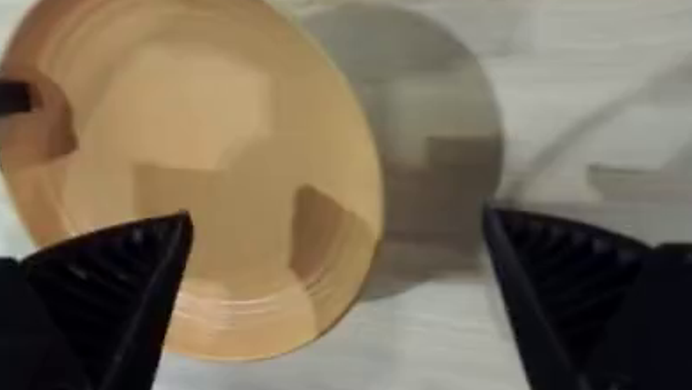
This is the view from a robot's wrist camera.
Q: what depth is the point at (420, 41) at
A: 36.5 cm
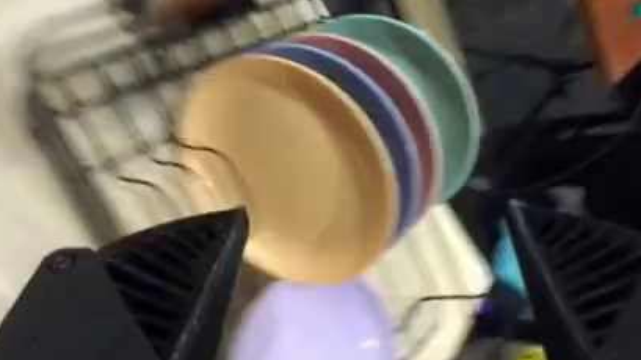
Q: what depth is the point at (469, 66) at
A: 246.4 cm
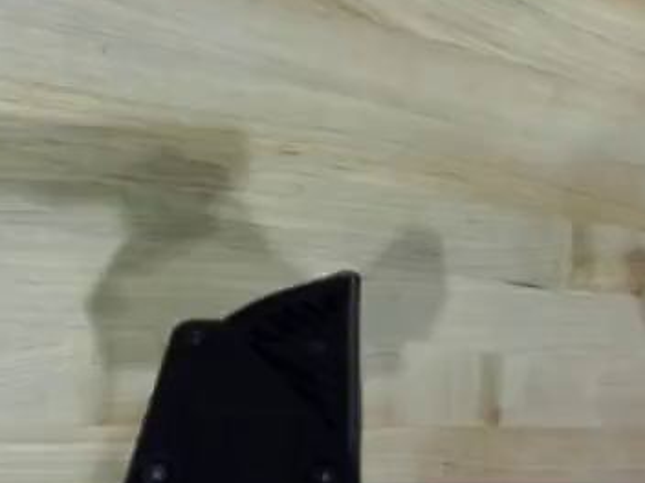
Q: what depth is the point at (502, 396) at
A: 41.2 cm
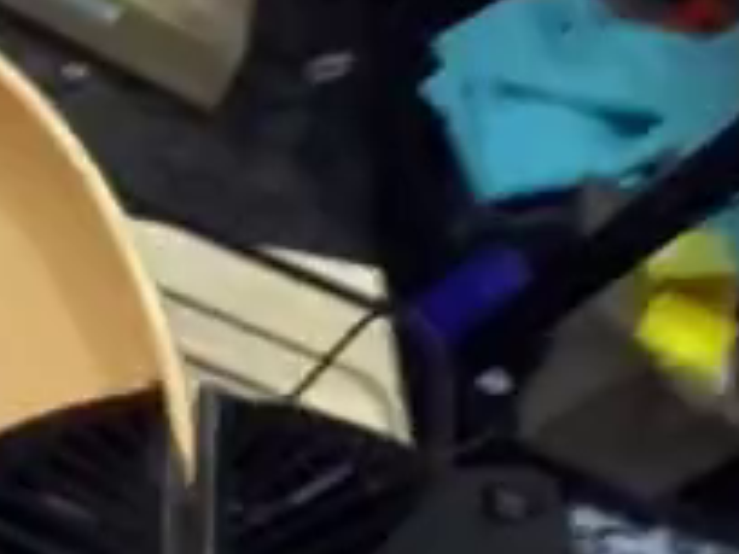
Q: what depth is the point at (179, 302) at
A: 68.2 cm
